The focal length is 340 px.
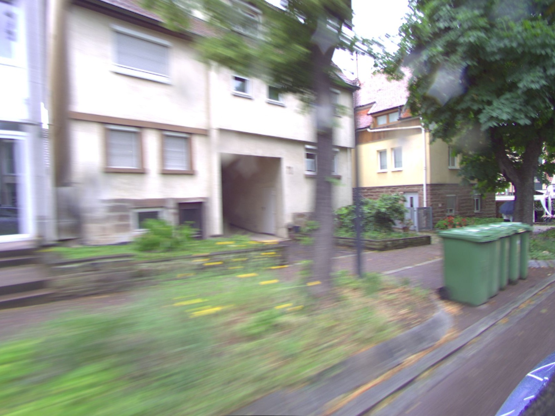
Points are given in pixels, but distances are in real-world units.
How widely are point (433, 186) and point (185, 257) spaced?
54.5 feet

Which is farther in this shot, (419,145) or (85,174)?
(419,145)

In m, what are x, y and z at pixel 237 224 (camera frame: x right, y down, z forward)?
(-1.97, 0.77, 16.75)

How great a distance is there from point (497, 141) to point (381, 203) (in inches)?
160

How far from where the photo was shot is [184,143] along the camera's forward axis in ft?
34.6

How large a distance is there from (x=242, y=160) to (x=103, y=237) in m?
8.40

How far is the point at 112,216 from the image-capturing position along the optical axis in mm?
8848

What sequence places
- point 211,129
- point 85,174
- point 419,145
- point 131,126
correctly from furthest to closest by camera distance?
1. point 419,145
2. point 211,129
3. point 131,126
4. point 85,174

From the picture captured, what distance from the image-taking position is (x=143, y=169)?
30.7 ft

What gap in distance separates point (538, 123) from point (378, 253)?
23.1 ft

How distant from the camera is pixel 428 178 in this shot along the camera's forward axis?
19393 millimetres

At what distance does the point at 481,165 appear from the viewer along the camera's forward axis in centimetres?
1110

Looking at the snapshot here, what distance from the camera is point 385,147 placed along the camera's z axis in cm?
2162

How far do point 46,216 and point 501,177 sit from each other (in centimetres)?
1393

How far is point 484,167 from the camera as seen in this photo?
1112cm

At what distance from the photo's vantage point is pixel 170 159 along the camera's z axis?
10.2 metres

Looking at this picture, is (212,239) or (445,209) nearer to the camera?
(212,239)

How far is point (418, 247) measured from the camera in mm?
11930

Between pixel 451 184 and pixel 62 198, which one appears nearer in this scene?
pixel 62 198

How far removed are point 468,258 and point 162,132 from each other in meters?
8.21

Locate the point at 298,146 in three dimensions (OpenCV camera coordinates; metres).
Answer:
(0.85, -2.41, 14.15)

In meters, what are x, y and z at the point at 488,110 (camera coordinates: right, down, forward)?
(5.05, -2.25, 8.49)

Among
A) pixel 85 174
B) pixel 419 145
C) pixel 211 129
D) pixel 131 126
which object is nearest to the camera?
pixel 85 174
